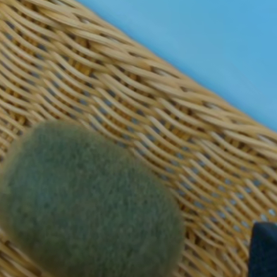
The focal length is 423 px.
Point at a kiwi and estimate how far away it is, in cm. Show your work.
Pixel: (89, 208)
Edges: (6, 156), (172, 271)
Size in the image = √((172 - 6)² + (271 - 156)²) = 202 px
Real size ≈ 7.4 cm
Distance = focal length × real size / size in the image = 423 × 7.4 / 202 = 15.5 cm
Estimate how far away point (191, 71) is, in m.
0.178
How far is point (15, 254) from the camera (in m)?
0.182
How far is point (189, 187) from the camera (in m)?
0.191
